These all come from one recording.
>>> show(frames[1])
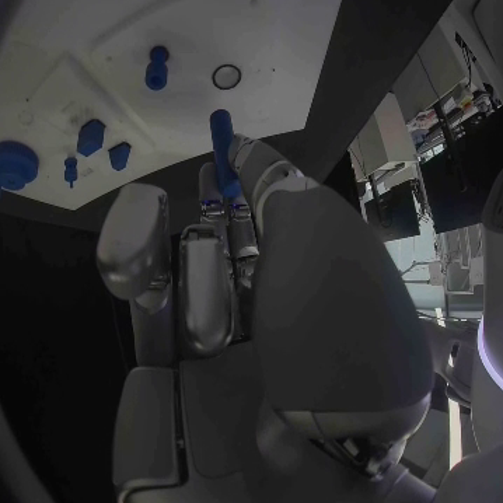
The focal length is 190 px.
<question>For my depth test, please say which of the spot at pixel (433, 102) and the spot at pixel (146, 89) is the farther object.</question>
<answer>the spot at pixel (433, 102)</answer>
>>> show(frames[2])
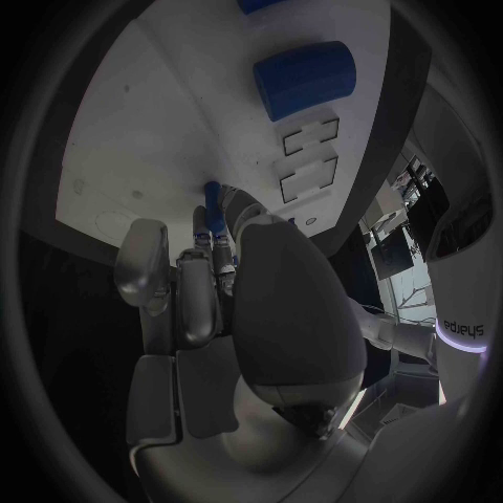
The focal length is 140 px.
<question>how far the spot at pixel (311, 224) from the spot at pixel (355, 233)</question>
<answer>about 1521 millimetres</answer>
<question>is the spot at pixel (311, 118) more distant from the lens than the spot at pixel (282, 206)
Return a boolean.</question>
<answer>false</answer>
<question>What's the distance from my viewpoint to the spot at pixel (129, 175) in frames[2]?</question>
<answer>about 85 millimetres</answer>
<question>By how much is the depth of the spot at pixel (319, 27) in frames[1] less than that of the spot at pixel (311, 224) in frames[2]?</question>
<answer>187 millimetres</answer>
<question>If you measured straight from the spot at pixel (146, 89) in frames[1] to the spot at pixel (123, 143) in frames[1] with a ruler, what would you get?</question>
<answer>about 64 millimetres</answer>
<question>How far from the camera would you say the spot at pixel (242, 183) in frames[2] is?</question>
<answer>about 151 millimetres</answer>
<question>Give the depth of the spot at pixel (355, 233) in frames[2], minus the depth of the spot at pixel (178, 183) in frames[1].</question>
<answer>1043 millimetres</answer>
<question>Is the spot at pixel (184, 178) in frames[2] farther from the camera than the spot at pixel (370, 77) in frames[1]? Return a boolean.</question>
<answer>false</answer>
